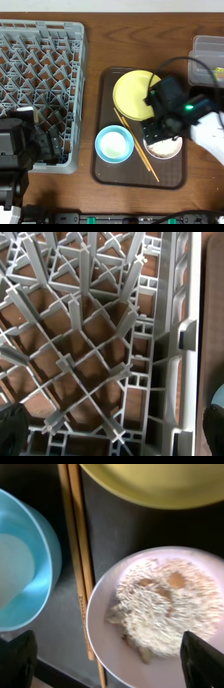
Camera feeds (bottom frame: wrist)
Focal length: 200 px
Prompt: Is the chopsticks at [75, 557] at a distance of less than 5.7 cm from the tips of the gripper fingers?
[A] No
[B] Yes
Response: [A]

